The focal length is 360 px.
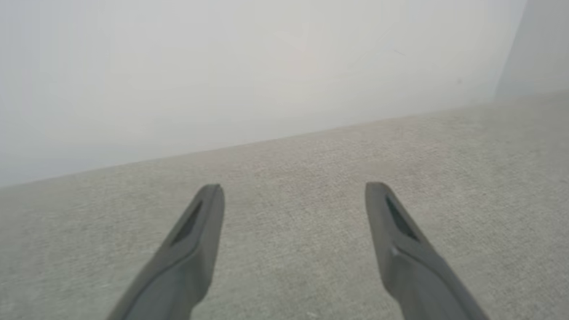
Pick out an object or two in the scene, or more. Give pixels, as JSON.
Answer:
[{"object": "white wall", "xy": [164, 14]}]

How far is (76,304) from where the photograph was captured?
7.32 inches

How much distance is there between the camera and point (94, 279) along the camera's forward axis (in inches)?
7.79

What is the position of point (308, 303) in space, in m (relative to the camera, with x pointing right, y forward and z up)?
(0.012, 0.175, -0.068)

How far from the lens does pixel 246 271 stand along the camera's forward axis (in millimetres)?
192

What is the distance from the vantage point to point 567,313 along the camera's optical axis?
0.524 ft

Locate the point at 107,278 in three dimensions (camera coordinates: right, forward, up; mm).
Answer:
(-94, 197, -63)

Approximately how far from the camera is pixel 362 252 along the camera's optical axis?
19.5 centimetres

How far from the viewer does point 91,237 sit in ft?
0.73

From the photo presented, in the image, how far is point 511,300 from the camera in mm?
167

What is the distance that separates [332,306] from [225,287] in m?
0.05

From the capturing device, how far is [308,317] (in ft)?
0.56

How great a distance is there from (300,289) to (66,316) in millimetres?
115
